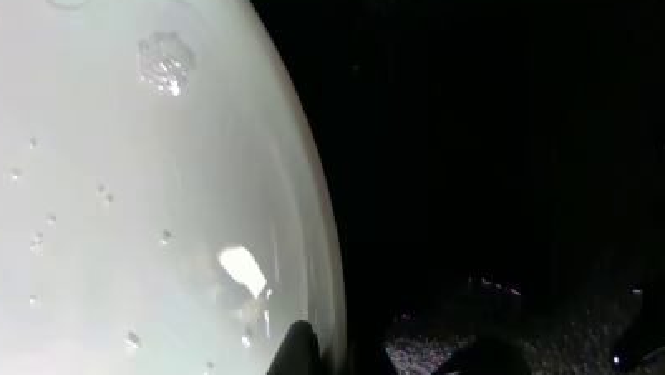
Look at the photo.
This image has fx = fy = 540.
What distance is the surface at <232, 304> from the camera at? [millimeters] ~102 mm
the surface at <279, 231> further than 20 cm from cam no
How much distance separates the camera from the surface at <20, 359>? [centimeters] ~11.5 cm
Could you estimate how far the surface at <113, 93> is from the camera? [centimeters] ~9.8 cm
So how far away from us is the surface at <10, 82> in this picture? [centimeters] ~10.2 cm
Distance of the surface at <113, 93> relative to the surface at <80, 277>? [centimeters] ~3.9 cm
